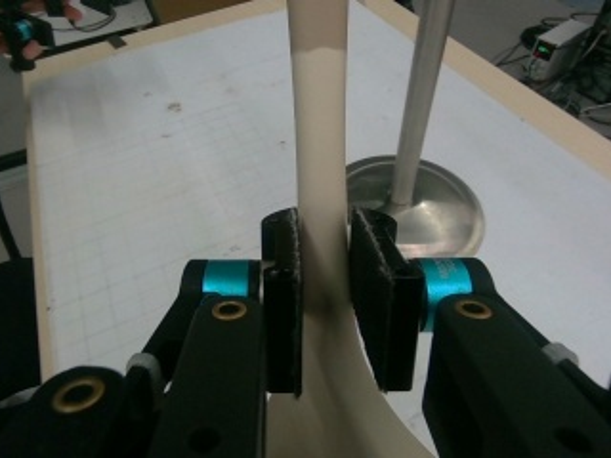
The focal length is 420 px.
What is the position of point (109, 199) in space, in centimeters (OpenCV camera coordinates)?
(-19.8, -3.0, 40.7)

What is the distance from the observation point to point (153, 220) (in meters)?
0.388

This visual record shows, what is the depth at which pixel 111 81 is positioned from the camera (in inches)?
21.59

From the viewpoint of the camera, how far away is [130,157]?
44.6 centimetres

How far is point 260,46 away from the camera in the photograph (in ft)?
1.928

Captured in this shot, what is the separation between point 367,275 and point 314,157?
0.030 metres

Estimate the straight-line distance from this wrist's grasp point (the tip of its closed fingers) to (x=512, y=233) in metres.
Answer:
0.307

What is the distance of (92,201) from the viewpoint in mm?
407

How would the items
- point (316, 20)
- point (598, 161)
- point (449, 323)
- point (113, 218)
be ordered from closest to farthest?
point (449, 323), point (316, 20), point (113, 218), point (598, 161)

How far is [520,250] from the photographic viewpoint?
354 millimetres

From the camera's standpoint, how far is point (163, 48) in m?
0.599

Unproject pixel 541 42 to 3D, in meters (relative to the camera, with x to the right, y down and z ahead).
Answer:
(0.839, -0.665, 1.519)

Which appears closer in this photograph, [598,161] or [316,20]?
[316,20]

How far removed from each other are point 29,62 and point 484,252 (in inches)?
20.30

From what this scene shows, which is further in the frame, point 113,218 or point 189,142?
point 189,142

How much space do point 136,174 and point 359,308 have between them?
1.291ft

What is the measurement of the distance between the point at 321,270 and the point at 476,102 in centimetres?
45.6

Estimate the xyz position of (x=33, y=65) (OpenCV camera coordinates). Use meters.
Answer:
(-0.316, -0.190, 0.461)

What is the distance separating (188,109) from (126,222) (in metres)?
0.179

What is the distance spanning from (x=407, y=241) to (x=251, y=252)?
13.2cm

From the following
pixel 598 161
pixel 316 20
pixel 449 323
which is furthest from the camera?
pixel 598 161

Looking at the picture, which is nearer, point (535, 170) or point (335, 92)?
point (335, 92)

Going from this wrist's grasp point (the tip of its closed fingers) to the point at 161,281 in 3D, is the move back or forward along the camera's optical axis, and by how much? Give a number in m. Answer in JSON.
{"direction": "forward", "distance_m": 0.233}

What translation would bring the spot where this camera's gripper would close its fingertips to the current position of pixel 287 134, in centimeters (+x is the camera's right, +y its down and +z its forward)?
(-2.3, -11.1, 34.8)

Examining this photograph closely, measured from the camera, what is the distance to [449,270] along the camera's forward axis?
0.081m

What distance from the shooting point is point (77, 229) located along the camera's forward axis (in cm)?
38.4

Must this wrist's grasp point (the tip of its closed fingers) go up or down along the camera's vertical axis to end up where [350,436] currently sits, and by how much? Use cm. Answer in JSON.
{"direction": "down", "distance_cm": 4.0}
